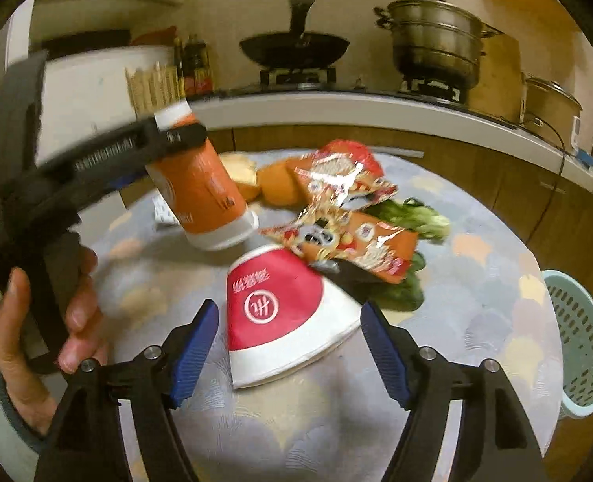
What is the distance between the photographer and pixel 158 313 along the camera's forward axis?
0.17m

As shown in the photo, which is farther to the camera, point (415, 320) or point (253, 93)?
point (253, 93)

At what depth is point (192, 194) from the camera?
0.525 ft

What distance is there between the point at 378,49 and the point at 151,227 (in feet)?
3.16

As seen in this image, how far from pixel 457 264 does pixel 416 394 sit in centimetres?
18.6

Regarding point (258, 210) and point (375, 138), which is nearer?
point (258, 210)

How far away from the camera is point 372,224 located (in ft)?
0.63

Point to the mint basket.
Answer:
[575,339]

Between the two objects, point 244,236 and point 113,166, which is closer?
point 113,166

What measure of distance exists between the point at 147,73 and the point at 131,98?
3.60 inches

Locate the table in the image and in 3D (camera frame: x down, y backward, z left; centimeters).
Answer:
[332, 422], at (10.6, -11.2, -2.2)

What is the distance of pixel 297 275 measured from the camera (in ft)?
0.50

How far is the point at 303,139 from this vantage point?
0.42 metres

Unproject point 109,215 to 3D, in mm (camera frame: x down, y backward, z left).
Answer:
(-75, -536, 531)

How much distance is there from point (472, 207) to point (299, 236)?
0.863ft

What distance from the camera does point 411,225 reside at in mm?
222

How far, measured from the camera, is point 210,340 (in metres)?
0.10

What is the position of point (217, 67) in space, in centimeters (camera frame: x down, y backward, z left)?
(-72.9, -78.7, 32.7)

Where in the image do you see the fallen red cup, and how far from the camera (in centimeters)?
(280, 316), 13.7 centimeters

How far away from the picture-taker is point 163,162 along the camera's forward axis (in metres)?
0.14
